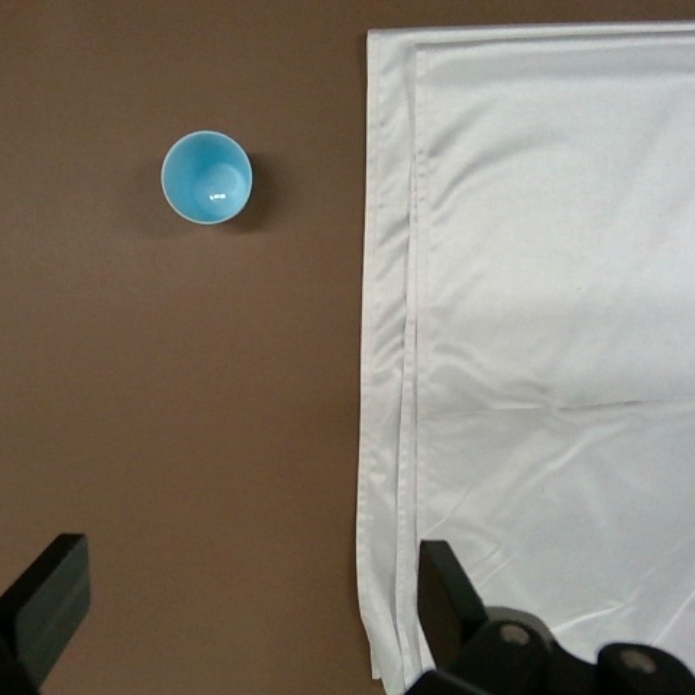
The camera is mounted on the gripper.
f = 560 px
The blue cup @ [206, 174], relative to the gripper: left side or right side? Left.
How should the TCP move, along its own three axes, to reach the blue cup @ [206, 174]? Left: 7.0 cm, up: 20.0 cm and forward: 38.8 cm.
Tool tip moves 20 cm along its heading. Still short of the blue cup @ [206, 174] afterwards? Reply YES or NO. YES.
